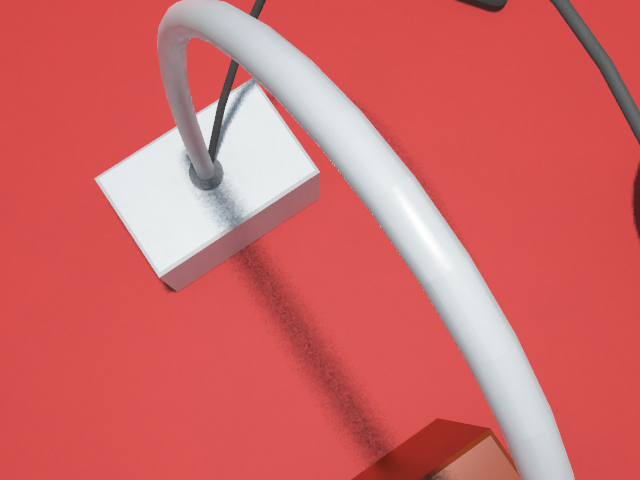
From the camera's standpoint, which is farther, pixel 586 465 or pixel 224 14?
pixel 586 465

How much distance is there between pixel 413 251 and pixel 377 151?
0.73 inches

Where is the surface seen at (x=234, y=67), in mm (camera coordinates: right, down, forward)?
(-41, -83, 399)

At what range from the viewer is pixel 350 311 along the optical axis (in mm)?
513

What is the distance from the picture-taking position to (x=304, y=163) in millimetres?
461

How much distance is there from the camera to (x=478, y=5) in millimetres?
547

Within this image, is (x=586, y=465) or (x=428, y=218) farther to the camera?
(x=586, y=465)

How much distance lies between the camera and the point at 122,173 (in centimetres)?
45.8

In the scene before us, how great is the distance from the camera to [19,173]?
20.74 inches

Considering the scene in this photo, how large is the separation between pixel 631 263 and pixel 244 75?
0.896ft

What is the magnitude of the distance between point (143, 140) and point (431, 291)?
416 millimetres

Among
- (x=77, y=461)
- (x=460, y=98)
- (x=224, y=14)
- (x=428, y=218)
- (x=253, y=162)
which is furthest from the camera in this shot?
(x=460, y=98)

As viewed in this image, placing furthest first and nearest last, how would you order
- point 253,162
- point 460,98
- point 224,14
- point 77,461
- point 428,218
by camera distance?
point 460,98 > point 77,461 > point 253,162 > point 224,14 > point 428,218

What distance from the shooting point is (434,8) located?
0.55 metres

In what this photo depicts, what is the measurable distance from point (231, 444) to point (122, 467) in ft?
0.22

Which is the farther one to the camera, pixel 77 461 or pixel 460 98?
pixel 460 98

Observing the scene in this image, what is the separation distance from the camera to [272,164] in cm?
46.0

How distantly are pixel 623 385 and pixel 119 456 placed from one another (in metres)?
0.31

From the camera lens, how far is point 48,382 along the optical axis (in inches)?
19.82

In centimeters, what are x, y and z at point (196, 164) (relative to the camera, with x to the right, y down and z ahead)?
(-6.4, -3.9, 43.2)

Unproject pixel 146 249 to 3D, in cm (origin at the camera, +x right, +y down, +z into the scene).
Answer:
(-9.4, 0.5, 45.1)

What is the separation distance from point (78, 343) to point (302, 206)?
0.526 feet

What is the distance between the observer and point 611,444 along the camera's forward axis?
0.50 metres
